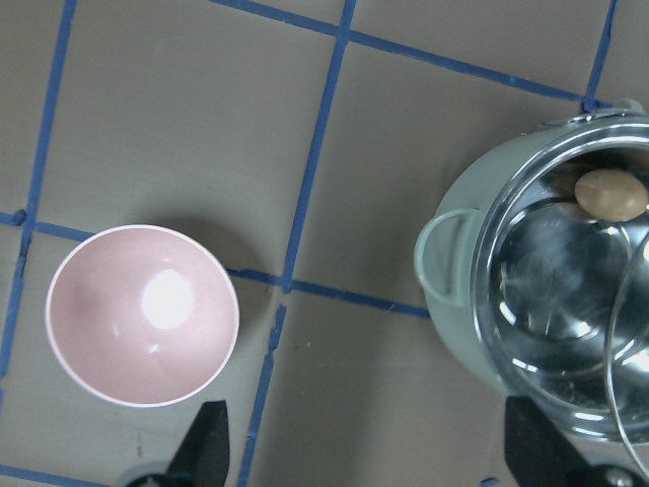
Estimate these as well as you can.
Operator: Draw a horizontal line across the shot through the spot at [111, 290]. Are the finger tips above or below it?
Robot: below
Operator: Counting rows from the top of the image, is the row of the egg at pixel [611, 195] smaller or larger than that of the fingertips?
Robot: smaller
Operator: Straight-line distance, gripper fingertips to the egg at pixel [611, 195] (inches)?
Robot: 13.3 inches
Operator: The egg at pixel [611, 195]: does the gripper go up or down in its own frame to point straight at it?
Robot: up
